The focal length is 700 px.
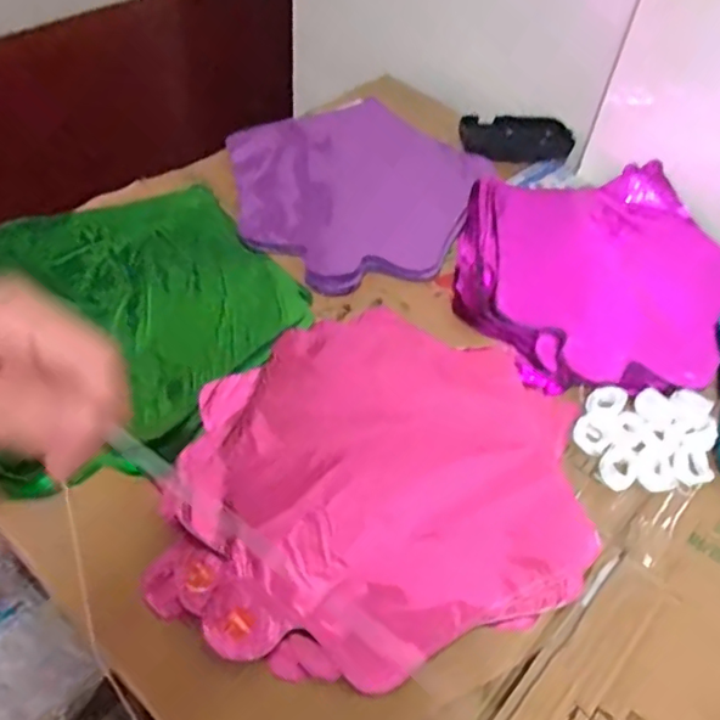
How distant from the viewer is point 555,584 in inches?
15.64

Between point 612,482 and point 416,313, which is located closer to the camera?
point 612,482

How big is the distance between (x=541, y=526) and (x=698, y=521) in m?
0.107

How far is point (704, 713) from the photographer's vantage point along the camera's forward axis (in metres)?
0.362

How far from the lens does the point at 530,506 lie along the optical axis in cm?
42.7

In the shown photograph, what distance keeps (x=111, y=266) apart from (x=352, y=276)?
0.610ft

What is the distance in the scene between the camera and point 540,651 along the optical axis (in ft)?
1.254

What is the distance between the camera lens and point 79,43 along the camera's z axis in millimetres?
896

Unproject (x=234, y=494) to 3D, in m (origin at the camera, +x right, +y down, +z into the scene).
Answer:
(-0.075, 0.080, 0.414)

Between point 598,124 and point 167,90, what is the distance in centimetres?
64.7

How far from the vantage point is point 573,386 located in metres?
0.497

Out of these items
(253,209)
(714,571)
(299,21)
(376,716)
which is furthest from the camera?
(299,21)

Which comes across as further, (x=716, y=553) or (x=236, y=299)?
(x=236, y=299)

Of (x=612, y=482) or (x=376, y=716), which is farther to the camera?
(x=612, y=482)

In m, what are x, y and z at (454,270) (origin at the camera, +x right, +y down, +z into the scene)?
(0.077, -0.073, 0.572)

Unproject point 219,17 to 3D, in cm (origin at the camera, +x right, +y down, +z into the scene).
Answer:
(-20.3, -49.5, 100.8)

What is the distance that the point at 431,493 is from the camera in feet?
1.399

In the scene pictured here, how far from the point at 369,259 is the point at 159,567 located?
0.284 m

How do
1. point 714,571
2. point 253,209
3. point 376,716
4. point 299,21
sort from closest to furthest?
point 376,716
point 714,571
point 253,209
point 299,21

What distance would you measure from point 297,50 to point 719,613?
2.959 ft

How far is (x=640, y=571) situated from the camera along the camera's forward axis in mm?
414

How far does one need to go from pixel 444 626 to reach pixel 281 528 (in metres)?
0.105

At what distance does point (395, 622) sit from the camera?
1.244 ft
